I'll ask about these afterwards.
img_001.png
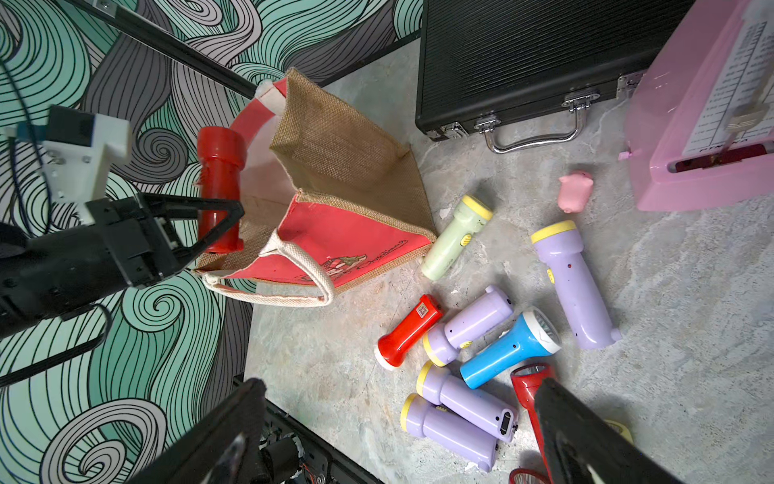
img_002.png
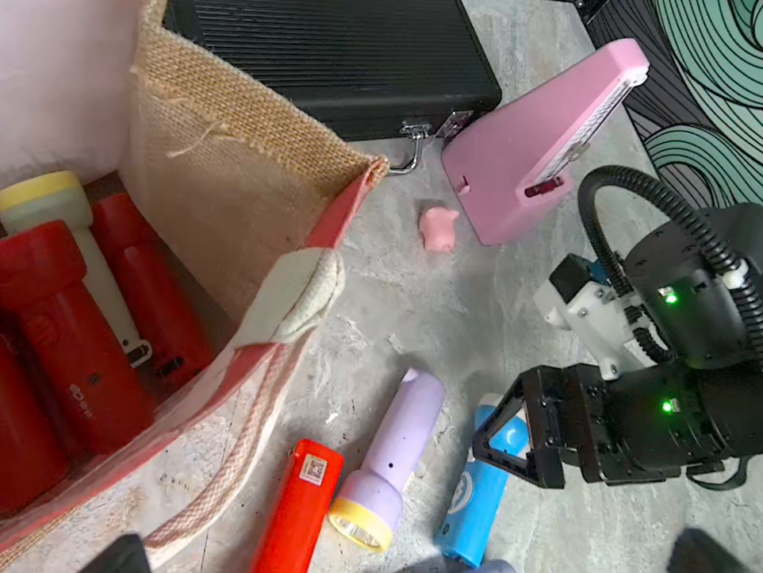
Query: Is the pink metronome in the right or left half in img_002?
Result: Right.
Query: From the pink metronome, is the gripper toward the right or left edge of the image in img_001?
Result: Left.
